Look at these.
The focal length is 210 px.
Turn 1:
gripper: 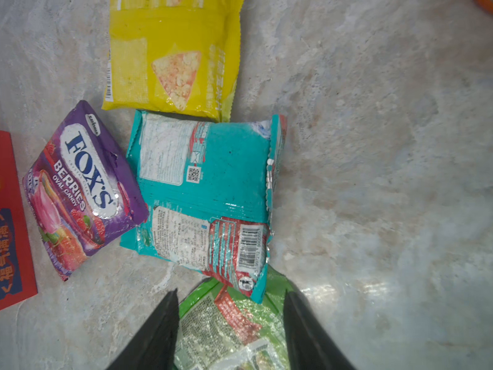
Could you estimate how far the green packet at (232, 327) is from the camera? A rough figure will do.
18 cm from the camera.
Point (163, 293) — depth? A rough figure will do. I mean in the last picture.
About 21 cm from the camera.
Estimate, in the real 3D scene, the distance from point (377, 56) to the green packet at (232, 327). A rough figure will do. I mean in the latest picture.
Roughly 23 cm.
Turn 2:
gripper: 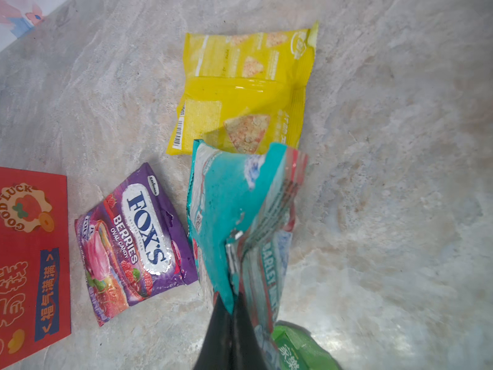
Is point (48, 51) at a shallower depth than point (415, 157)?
no
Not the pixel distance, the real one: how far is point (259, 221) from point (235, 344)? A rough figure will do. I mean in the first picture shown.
I'd say 11 cm.
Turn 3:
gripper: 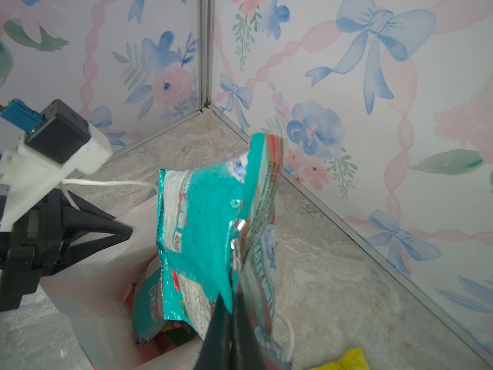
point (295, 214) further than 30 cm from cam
yes
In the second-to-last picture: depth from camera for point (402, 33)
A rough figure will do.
Somewhere near 20 cm.
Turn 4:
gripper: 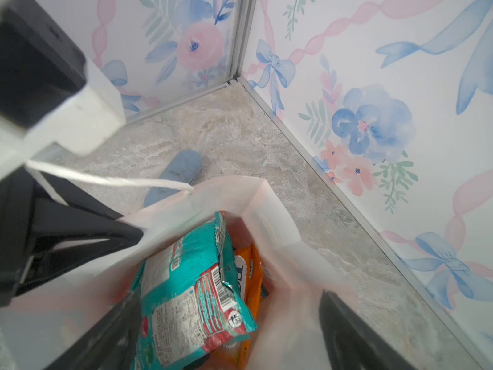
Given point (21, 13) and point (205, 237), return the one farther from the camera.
Point (205, 237) lies farther out.
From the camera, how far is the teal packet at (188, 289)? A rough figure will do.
About 21 cm.
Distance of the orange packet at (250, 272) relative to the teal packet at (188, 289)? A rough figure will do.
About 10 cm, straight-line.
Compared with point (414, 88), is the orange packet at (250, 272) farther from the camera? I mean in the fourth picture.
no
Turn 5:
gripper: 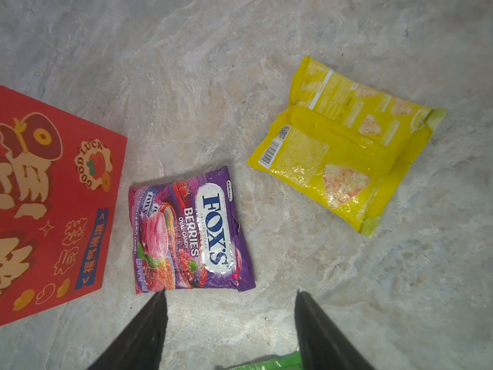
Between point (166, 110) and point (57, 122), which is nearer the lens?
Point (57, 122) is closer to the camera.
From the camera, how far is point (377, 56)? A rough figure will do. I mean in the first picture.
Looks like 16 cm.
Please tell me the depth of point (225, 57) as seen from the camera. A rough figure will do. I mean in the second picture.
It's about 20 cm away.
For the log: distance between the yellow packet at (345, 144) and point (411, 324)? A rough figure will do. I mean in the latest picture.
Straight line: 18 cm.
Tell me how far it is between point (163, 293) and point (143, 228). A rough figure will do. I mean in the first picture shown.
~7 cm
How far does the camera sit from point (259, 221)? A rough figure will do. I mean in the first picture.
15 cm.
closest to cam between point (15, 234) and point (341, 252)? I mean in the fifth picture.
Looks like point (15, 234).
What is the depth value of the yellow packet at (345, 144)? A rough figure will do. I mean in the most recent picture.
About 21 cm.
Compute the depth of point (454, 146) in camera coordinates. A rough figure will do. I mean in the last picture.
Roughly 23 cm from the viewpoint.
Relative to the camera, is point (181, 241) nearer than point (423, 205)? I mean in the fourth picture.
yes
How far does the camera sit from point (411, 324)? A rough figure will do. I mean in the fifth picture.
It's 22 cm away.
